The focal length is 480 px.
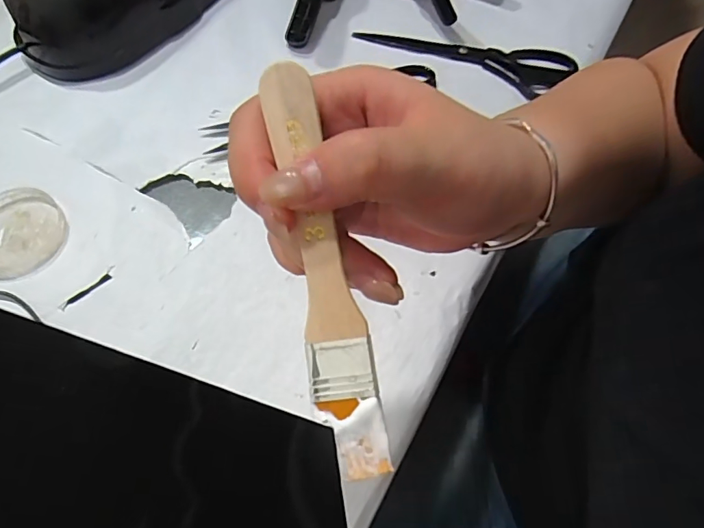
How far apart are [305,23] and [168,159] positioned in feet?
0.754

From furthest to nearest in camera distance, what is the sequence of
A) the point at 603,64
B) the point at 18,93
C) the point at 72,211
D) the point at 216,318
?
the point at 18,93, the point at 72,211, the point at 216,318, the point at 603,64

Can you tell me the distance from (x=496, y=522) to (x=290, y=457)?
0.416 m

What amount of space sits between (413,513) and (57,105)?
0.574 metres

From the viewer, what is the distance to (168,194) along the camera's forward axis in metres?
0.453

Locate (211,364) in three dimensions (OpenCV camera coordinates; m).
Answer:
(-0.114, 0.081, 0.379)

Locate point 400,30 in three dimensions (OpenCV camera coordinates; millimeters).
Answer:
(56, -273, 560)

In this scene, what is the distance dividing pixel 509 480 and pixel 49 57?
643 mm

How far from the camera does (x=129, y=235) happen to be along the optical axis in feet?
1.420

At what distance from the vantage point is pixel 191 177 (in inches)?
18.31

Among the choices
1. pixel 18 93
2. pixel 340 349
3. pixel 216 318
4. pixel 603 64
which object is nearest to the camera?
pixel 340 349

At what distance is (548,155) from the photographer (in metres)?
0.217

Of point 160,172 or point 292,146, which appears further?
point 160,172

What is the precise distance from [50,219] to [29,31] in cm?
23.8

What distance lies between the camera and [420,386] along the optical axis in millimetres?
379

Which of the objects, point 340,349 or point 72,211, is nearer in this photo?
point 340,349

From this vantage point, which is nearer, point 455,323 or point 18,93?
point 455,323

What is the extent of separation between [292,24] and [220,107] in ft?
0.436

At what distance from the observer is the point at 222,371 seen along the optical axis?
0.378 m

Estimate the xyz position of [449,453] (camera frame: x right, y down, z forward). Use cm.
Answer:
(10.2, 20.0, 51.5)

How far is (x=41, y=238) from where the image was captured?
0.423 metres

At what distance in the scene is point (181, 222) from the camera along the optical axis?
438mm

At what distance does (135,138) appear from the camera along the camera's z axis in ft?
1.573
